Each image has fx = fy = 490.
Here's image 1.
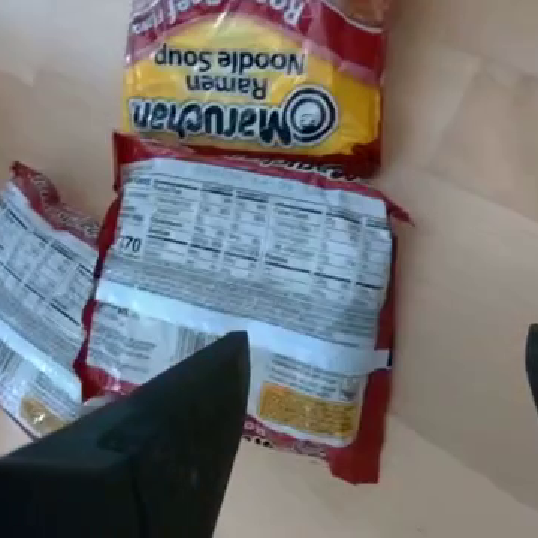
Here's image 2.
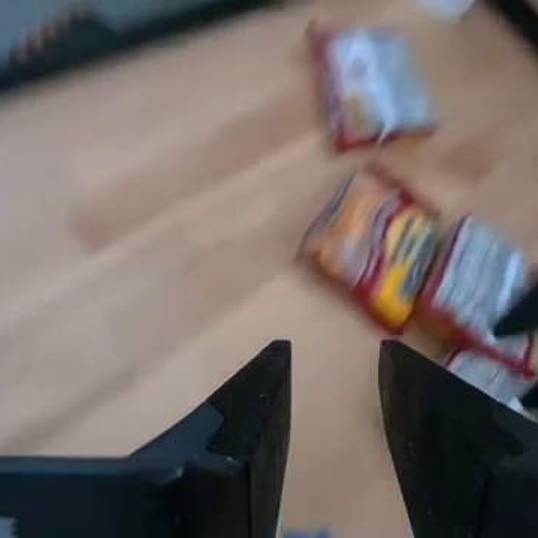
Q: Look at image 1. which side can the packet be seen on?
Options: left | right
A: left
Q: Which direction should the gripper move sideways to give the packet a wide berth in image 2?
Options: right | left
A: left
